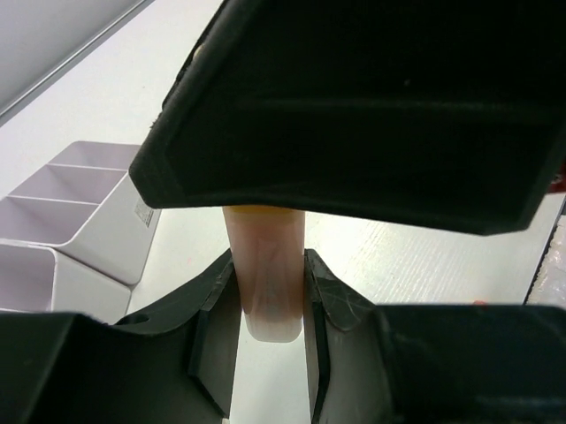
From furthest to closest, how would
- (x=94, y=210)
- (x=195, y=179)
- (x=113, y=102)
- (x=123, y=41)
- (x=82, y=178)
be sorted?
(x=123, y=41)
(x=113, y=102)
(x=82, y=178)
(x=94, y=210)
(x=195, y=179)

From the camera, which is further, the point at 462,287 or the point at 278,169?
the point at 462,287

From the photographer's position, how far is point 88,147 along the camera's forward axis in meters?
0.390

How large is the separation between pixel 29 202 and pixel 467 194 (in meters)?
0.365

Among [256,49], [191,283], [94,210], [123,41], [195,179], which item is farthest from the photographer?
[123,41]

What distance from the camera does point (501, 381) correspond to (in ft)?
0.098

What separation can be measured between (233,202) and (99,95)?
0.536 m

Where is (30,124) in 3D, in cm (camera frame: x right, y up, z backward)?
(-36.7, 13.1, -49.1)

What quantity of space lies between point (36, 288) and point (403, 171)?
1.321 ft

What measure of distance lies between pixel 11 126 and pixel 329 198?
0.596 meters

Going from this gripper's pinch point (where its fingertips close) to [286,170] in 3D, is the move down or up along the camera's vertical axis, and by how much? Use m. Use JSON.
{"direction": "up", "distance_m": 0.026}

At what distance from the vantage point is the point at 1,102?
1.761 ft

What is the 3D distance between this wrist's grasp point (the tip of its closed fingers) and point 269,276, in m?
0.033

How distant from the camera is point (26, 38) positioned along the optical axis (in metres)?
0.528

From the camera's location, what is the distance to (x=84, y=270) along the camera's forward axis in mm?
294

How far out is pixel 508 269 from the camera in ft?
1.224

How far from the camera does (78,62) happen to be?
561mm

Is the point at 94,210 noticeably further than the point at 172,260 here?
No

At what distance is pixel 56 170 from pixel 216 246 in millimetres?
184

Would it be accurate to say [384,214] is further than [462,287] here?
No

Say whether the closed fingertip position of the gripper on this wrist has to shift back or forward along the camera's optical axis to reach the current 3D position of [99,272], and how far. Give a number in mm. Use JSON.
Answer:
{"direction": "forward", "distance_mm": 173}

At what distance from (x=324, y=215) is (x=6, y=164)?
43.3 cm

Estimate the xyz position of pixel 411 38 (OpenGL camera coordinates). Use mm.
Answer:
(19, 26, -50)

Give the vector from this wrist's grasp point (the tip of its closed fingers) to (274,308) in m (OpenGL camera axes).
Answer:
(0.002, -0.018, 0.022)

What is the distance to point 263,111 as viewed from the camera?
0.061 metres

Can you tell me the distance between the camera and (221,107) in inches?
2.42

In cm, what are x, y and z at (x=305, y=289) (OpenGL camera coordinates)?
(0.7, -2.4, -11.3)
